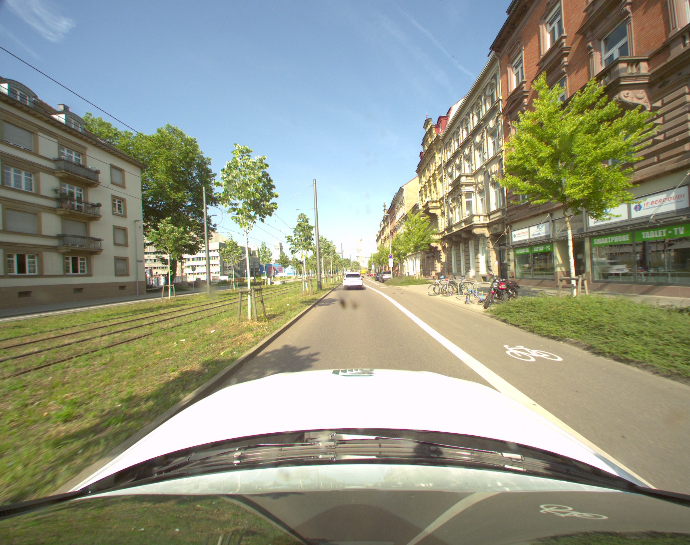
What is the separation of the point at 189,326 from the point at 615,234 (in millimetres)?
16820

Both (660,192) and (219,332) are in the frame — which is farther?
(660,192)

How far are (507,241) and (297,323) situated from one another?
1685 centimetres

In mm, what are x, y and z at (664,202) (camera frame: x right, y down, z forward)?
(10922, -2352, 8957)

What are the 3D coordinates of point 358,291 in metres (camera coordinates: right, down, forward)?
(0.67, 1.62, 20.92)

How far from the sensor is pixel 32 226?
20068mm

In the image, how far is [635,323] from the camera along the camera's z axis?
463cm

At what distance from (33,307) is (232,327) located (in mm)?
23135

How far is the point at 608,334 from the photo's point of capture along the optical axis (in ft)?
15.5

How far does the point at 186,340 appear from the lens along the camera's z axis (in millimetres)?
6512

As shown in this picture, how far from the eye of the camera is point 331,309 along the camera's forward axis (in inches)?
425

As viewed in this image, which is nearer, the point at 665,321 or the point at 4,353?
the point at 665,321

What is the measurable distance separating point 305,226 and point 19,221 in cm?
2170

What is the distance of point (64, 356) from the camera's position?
569cm

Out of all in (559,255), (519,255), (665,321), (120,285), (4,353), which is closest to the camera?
(665,321)

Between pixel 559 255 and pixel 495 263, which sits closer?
pixel 559 255

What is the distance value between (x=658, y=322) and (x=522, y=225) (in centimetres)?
1401

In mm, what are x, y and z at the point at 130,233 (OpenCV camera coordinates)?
(-24278, -4082, 28540)

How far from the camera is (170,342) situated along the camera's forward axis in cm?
634

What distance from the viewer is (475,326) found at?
6865 mm

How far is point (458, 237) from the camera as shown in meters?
25.1

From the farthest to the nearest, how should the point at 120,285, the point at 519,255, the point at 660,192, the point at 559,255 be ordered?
the point at 120,285, the point at 519,255, the point at 559,255, the point at 660,192

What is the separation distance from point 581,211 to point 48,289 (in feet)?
112
